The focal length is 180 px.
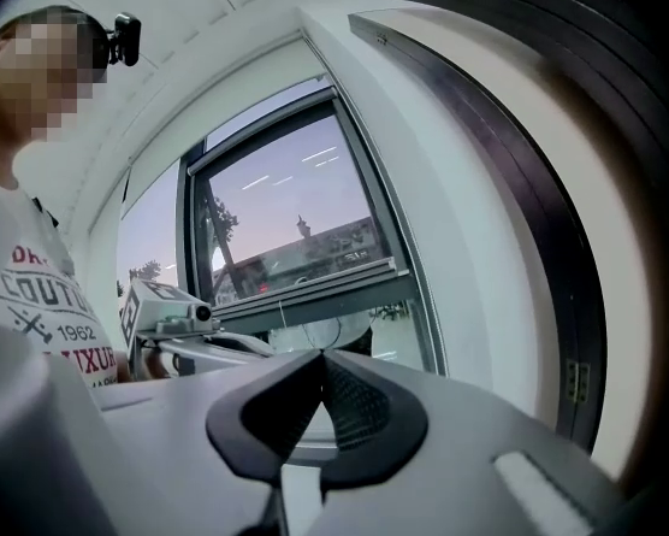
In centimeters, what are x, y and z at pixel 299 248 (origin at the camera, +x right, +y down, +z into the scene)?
(-12.2, -6.6, 61.8)

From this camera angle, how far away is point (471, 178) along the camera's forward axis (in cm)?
23.0

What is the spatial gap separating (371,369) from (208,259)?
83.8 cm

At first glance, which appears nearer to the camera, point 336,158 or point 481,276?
point 481,276

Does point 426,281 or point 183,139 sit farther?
point 183,139

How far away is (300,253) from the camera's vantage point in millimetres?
616

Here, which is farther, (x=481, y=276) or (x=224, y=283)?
(x=224, y=283)

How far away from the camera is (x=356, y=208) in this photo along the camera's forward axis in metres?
0.58

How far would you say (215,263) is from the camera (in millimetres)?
691

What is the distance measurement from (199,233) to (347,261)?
2.261 ft

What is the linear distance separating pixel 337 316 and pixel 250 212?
0.52 m

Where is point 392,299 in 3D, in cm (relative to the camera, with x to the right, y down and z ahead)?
(17.1, 9.2, 52.1)

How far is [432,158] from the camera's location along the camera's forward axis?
0.809 ft

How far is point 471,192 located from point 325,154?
550 millimetres

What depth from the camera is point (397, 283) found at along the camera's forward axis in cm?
51.9

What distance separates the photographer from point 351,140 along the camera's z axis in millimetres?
563

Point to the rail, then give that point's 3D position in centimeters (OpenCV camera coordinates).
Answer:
(309,288), at (-7.8, 6.5, 57.1)

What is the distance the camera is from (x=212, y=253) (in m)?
0.70
